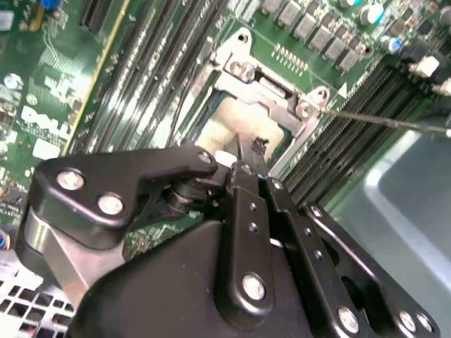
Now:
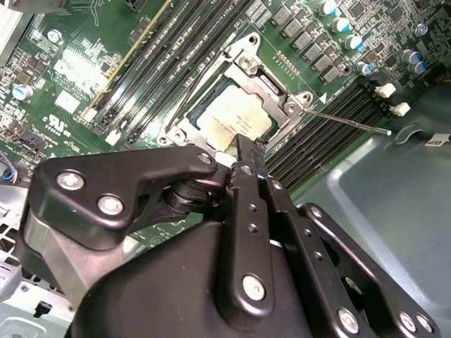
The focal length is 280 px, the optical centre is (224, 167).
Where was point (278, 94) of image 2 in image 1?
[286, 97]
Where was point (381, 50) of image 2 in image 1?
[410, 16]
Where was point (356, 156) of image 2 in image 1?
[396, 152]
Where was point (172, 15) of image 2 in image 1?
[138, 30]
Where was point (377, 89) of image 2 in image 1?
[412, 67]
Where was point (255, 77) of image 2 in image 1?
[253, 82]
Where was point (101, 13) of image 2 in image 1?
[58, 44]
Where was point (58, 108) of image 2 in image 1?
[38, 159]
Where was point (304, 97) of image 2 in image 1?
[319, 93]
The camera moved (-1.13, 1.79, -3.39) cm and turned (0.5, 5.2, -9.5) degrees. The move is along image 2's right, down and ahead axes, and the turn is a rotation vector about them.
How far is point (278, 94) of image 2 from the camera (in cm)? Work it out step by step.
Same point in image 1: (286, 97)
Lens distortion: small
Without the rotation = (286, 97) rotated by (-0.5, -5.2, 9.5) degrees = (270, 110)
Shift in y = 110 − 94 = 16 px
Pixels from centre = 110 − 167 = -57 px
Depth = (focal length × move down − pixels from centre × move ahead) / shift = (280 × 1.79 − (-57) × (-3.39)) / 16 = (501.2 − 193.23) / 16 = 307.97 / 16 = 19.2 cm
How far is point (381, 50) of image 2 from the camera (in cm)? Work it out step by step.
Same point in image 1: (410, 16)
Lens distortion: small
Without the rotation = (410, 16) rotated by (-0.5, -5.2, 9.5) degrees = (395, 56)
Shift in x = 395 − 381 = 14 px
Pixels from centre = 395 − 224 = 171 px
Depth = (focal length × move right − pixels from centre × move ahead) / shift = (280 × (-1.13) − 171 × (-3.39)) / 14 = (-316.4 − (-579.69)) / 14 = 263.29 / 14 = 18.8 cm
